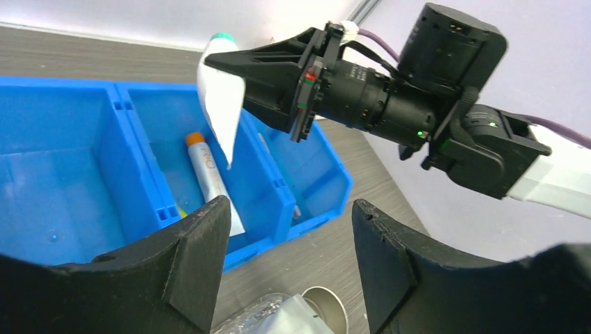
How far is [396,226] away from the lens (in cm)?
10.3

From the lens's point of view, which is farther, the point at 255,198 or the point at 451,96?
the point at 255,198

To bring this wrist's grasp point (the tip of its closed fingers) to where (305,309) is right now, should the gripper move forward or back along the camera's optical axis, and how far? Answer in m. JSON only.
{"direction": "forward", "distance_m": 0.117}

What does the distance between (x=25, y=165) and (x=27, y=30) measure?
236 mm

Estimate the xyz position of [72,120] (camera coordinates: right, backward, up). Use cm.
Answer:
(-25.5, -34.0, 5.6)

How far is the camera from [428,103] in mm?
267

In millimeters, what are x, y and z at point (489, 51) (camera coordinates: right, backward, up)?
(146, -224, 89)

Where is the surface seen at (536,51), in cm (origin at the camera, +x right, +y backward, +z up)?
(48.4, -59.8, 23.6)

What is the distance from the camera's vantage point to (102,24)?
1.677 ft

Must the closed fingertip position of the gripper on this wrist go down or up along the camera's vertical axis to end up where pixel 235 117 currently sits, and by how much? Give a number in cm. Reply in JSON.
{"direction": "up", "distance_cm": 5.5}

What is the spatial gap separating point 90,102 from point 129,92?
0.04m

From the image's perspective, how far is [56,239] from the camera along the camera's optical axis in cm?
32.2

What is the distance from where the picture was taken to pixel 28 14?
0.45 m

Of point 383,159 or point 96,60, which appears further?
point 383,159

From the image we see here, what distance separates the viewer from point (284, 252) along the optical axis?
0.48 meters

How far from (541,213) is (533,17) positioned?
1.317ft

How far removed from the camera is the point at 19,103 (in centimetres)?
29.1

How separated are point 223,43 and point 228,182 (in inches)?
9.36

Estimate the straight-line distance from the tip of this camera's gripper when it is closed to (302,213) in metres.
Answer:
0.40

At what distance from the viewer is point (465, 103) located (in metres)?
0.25

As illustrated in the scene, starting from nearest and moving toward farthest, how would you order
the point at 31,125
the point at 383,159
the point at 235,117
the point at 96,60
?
the point at 235,117 < the point at 31,125 < the point at 96,60 < the point at 383,159

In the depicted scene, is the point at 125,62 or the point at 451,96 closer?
the point at 451,96

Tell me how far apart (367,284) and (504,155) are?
20.6cm

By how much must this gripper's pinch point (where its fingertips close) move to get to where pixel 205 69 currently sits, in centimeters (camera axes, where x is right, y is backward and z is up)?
(-7.0, -9.4, 9.8)

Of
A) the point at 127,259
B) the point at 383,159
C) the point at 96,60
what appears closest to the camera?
the point at 127,259

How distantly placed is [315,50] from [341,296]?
1.307 ft

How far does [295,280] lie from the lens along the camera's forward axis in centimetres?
46.5
